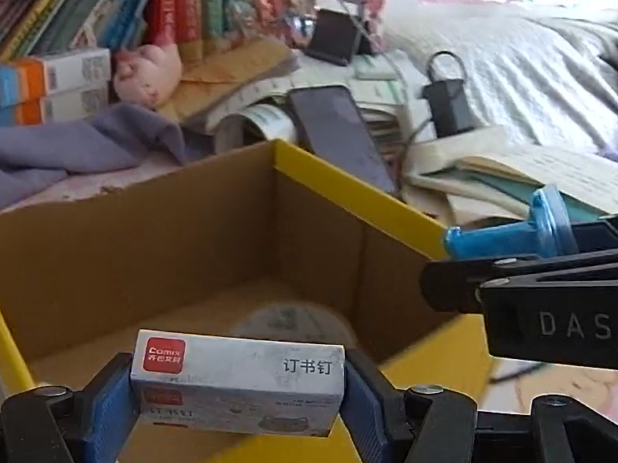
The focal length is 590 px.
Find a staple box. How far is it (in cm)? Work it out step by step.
Pixel: (229, 384)
Endpoints: (131, 376), (342, 393)
Apparent span = sqrt((342 - 131)**2 + (393 - 376)**2) = 212 px
Real span ~ 4.6 cm
Depth = focal length * real span / apparent span = 590 * 4.6 / 212 = 12.8 cm
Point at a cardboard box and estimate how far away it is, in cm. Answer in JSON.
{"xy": [246, 242], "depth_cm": 44.9}
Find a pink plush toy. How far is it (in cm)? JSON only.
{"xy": [146, 75], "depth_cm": 68.1}
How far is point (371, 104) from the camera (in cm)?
64.6
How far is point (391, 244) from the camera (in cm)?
35.6
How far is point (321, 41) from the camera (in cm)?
76.7
